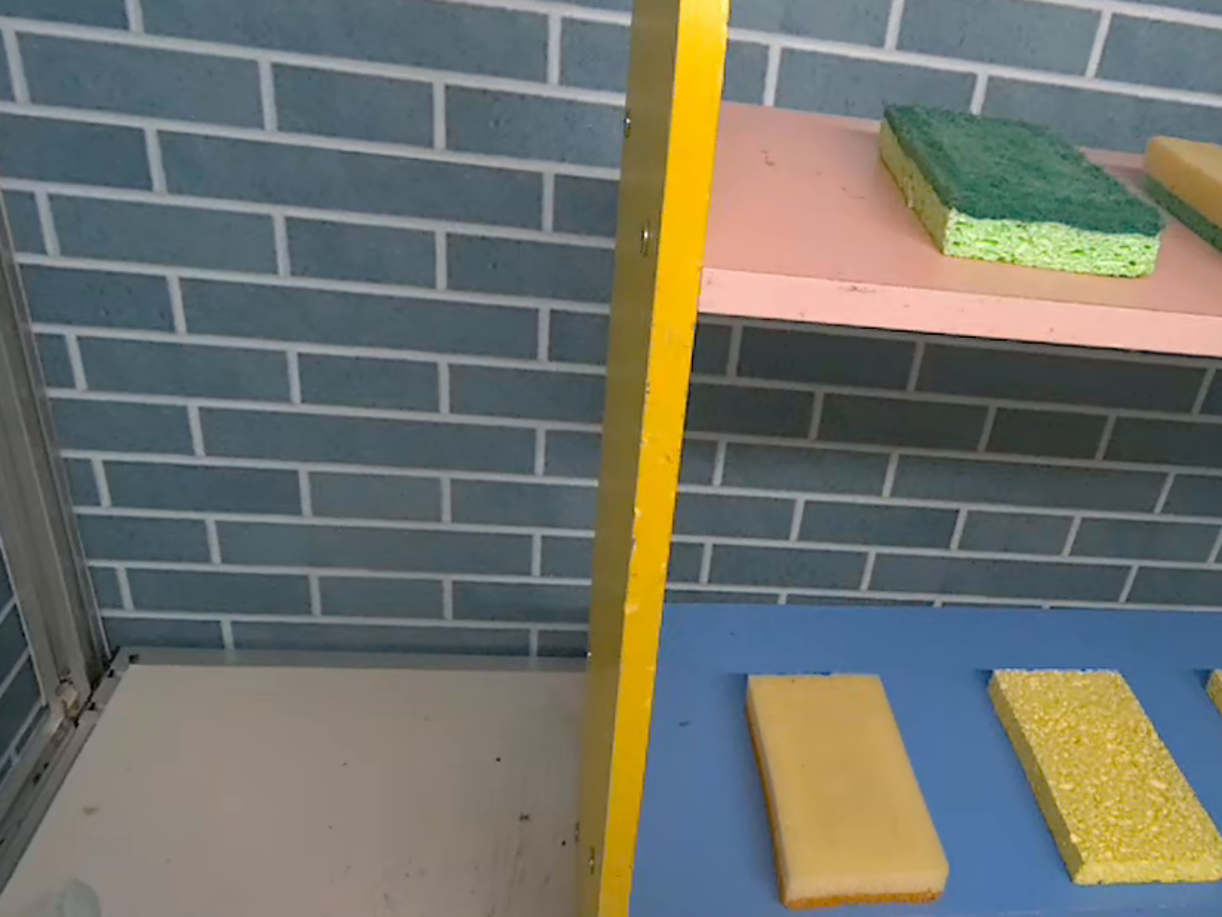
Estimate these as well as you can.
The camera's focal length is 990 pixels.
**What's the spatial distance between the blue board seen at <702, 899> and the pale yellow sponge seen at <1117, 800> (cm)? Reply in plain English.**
The distance of the blue board seen at <702, 899> from the pale yellow sponge seen at <1117, 800> is about 20.5 centimeters.

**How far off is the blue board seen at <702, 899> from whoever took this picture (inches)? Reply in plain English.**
The distance from the camera to the blue board seen at <702, 899> is 16.7 inches.

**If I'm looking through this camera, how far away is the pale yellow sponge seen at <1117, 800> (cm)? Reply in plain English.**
The pale yellow sponge seen at <1117, 800> lies at roughly 47.9 centimeters from the camera.

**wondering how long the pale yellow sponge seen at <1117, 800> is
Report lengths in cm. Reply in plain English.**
The true length of the pale yellow sponge seen at <1117, 800>, not its pixel size, is 11.4 centimeters.

